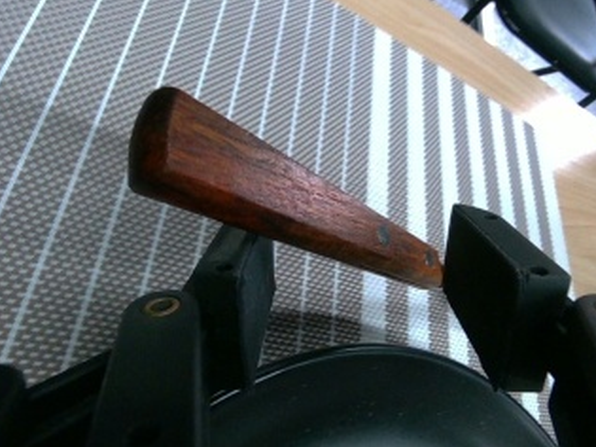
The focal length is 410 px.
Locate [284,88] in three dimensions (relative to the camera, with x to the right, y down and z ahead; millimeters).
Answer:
(-5, -55, 169)

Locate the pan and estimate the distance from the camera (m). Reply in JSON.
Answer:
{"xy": [368, 402], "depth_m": 0.122}

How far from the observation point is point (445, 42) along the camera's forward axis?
0.247 m

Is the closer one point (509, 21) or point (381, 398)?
point (381, 398)

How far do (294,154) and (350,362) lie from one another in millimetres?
82

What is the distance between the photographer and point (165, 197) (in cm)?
6.0

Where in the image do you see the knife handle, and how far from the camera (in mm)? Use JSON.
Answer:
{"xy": [273, 199], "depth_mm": 73}

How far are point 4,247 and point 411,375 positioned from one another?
117mm

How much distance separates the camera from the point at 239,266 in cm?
7.4

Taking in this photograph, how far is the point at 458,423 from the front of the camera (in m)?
0.135

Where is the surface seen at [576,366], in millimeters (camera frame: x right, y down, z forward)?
(46, 24, 64)

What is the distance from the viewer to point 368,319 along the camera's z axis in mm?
151

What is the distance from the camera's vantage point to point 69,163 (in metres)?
0.120

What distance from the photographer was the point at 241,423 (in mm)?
88

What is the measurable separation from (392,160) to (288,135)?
5.3 cm

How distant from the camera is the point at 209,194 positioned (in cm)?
6.2

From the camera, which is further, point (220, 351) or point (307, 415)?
point (307, 415)

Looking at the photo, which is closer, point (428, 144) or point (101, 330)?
point (101, 330)

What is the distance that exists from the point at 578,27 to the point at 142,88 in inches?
42.14
